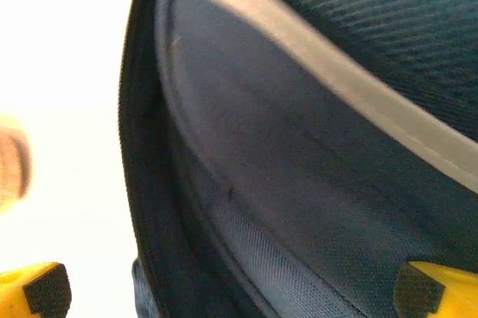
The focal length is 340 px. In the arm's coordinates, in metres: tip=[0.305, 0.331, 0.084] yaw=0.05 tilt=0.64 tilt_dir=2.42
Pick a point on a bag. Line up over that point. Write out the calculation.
Bag: pixel (302, 199)
Spot straight below the gripper: (268, 253)
Gap right in the picture ≈ 0.013 m
Gap up in the picture ≈ 0.020 m
Picture right, in the arm's axes = (cos(yaw), sin(yaw)) = (cos(0.05), sin(0.05)) = (0.999, 0.050)
Picture up, in the arm's axes = (-sin(yaw), cos(yaw)) = (-0.050, 0.999)
Move = gap right × picture right + gap up × picture up = 0.013 × (0.999, 0.050) + 0.020 × (-0.050, 0.999) = (0.012, 0.021) m
New position = tip + move = (0.305, 0.331) + (0.012, 0.021) = (0.317, 0.352) m
Length of the move = √(0.012² + 0.021²) = 0.024 m
Already lined up (within 0.02 m)? 0.024 ≥ 0.02, so no
